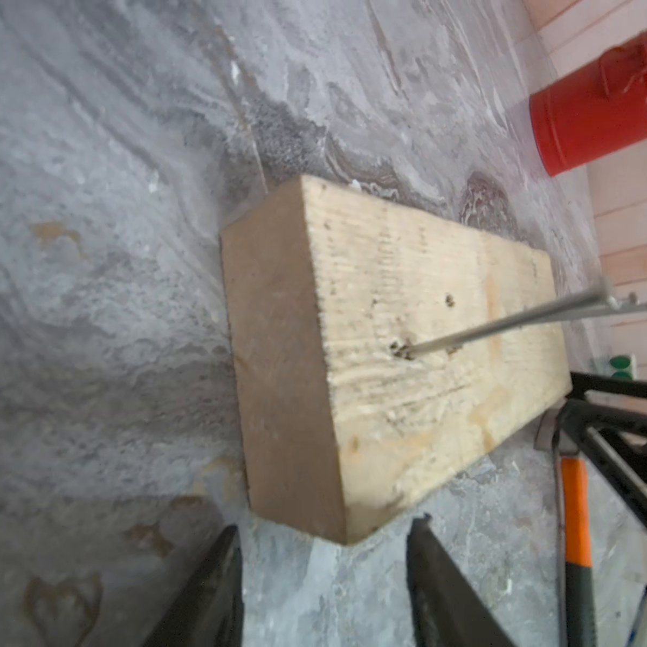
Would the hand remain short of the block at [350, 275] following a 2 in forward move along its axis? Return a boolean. false
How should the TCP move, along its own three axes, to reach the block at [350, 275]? right: 0.2 in, up: 2.3 in, forward: 0.9 in
